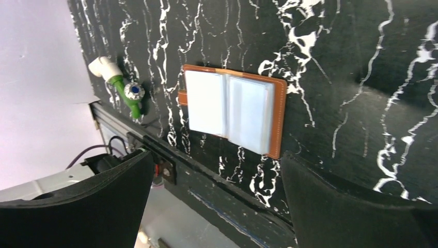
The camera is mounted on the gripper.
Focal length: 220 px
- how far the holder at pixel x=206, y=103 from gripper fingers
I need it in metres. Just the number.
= 0.178
